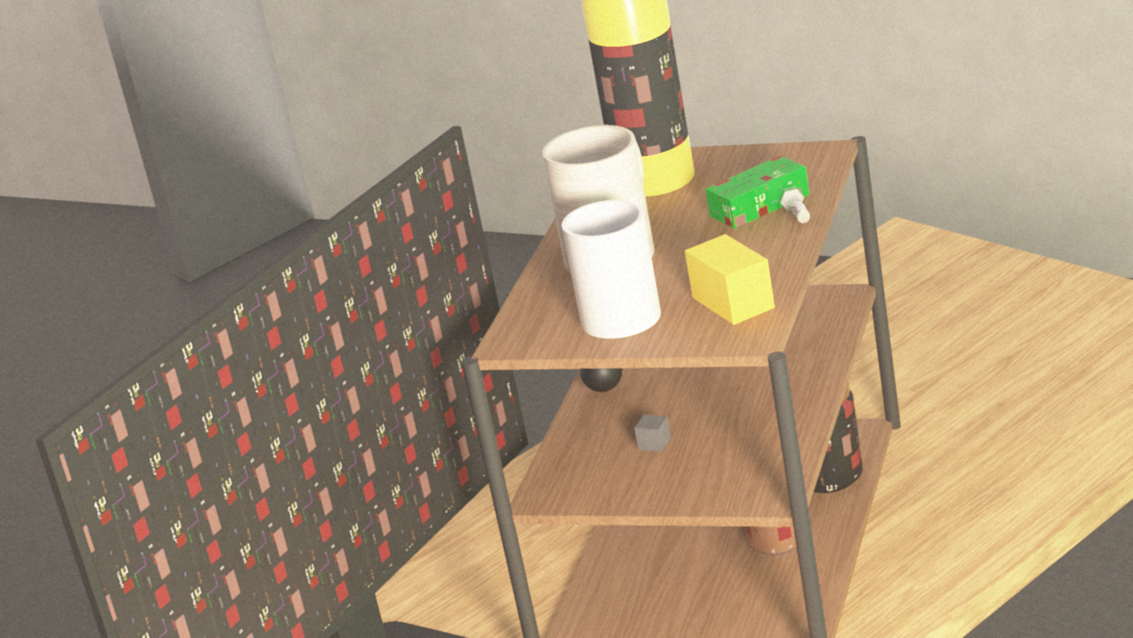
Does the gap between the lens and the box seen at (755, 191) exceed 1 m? yes
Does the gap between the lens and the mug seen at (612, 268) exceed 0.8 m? yes
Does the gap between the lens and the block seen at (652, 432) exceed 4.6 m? no
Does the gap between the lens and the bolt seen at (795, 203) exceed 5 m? no
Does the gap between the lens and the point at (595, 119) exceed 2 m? yes
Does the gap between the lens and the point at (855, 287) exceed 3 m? no
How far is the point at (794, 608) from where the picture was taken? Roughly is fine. It's about 2.0 m away.
